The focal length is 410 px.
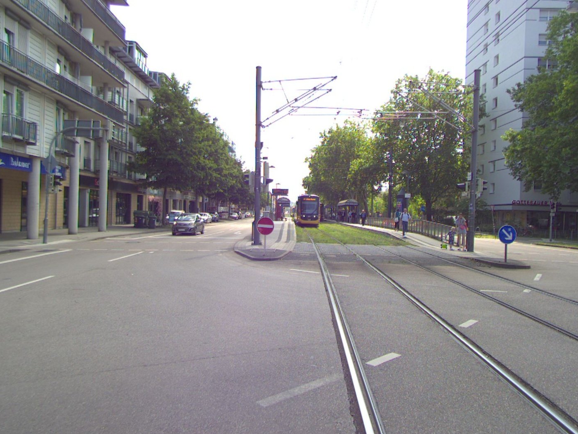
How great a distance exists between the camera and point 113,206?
122 feet

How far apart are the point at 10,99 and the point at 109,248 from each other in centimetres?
819

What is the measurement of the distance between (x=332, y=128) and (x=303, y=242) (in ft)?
178

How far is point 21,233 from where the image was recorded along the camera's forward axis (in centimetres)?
2233

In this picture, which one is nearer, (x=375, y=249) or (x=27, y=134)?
(x=375, y=249)

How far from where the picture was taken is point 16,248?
49.7 feet

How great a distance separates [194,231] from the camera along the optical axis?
27202mm

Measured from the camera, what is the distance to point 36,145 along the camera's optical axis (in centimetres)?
1944

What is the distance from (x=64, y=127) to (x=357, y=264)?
14.9 m

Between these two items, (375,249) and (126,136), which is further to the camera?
(126,136)

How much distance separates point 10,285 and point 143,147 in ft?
103

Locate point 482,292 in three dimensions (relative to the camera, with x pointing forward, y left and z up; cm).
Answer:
(826, -385, -144)

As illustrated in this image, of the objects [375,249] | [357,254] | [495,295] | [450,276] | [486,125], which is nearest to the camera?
[495,295]

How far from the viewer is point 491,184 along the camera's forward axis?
181 feet

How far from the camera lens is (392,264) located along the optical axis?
12315 mm

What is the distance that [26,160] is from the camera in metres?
19.2

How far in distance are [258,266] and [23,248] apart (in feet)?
33.8

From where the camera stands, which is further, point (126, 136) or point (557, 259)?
point (126, 136)

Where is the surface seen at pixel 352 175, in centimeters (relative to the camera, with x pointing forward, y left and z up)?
(6242, -958, 610)

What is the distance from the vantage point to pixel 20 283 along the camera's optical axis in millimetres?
8524

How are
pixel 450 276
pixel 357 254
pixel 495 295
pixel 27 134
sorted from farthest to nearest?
pixel 27 134 → pixel 357 254 → pixel 450 276 → pixel 495 295

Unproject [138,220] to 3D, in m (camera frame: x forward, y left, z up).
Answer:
(34.08, 12.85, -0.27)

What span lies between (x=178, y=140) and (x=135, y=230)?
33.0ft
